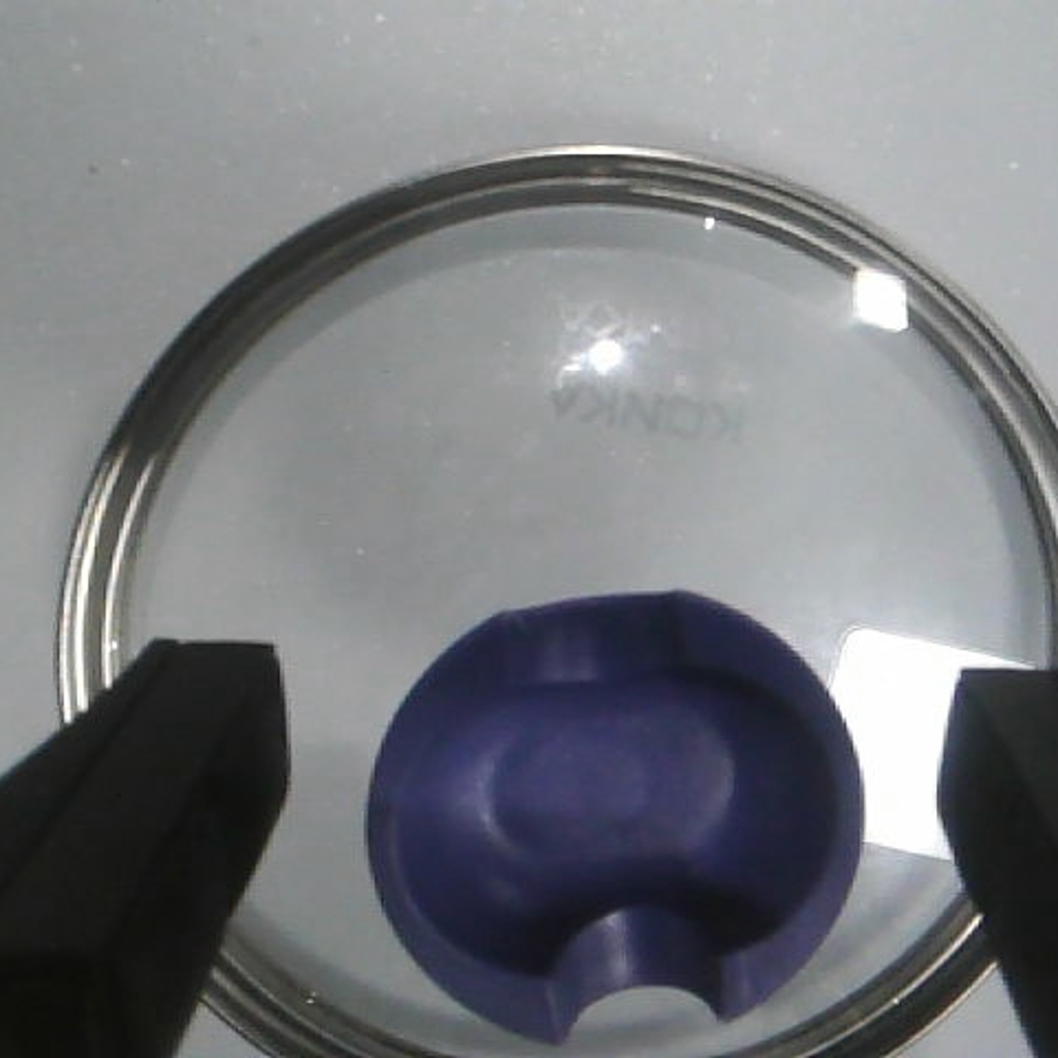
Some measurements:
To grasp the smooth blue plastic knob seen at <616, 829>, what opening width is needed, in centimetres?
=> 6.0 cm.
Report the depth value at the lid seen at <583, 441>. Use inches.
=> 7.2 in.
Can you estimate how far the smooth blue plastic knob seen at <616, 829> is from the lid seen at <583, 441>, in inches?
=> 2.7 in.
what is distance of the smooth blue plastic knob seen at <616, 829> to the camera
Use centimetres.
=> 13.5 cm.
